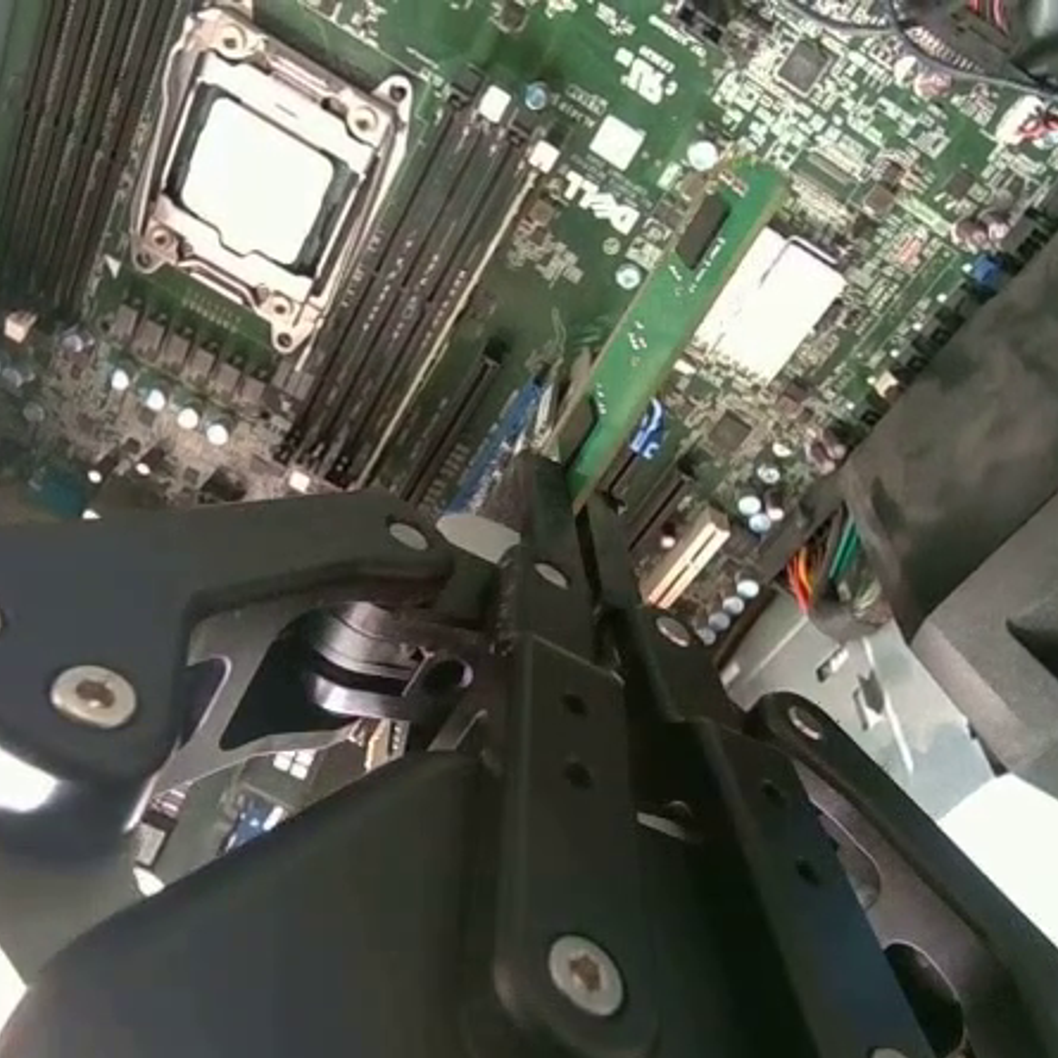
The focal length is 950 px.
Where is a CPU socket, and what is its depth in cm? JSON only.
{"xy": [269, 167], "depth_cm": 30.4}
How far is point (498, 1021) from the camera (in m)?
0.06
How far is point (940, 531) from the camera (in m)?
0.25
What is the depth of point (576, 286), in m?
0.32
